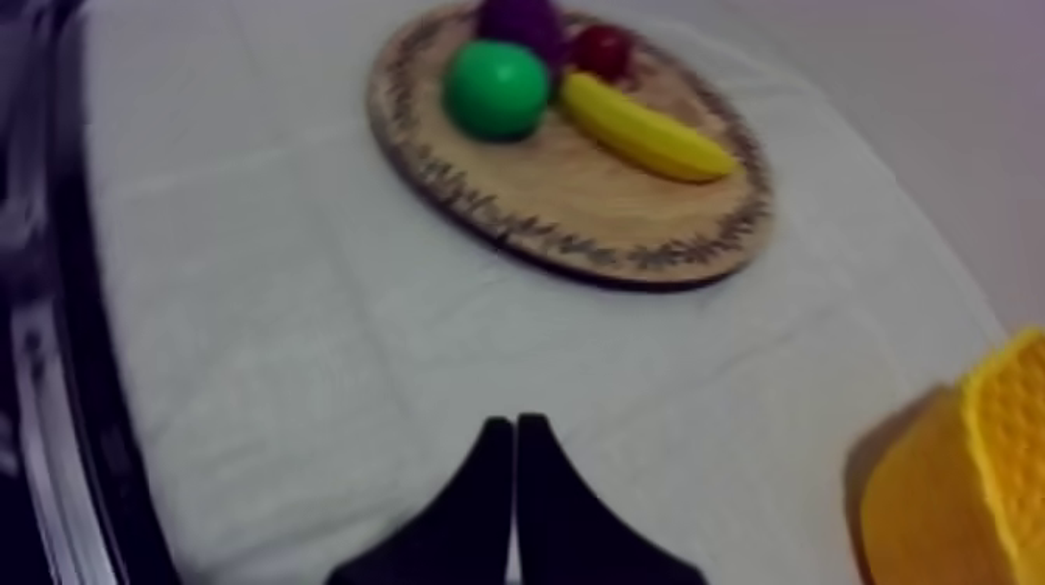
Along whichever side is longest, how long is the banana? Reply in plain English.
Judging from the image, the banana is about 5.1 inches long.

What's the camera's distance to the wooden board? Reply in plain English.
Measured from the camera, the wooden board is 14.7 inches away.

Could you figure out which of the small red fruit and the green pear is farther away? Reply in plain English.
In this photo, of the small red fruit and the green pear, the more distant one is the small red fruit.

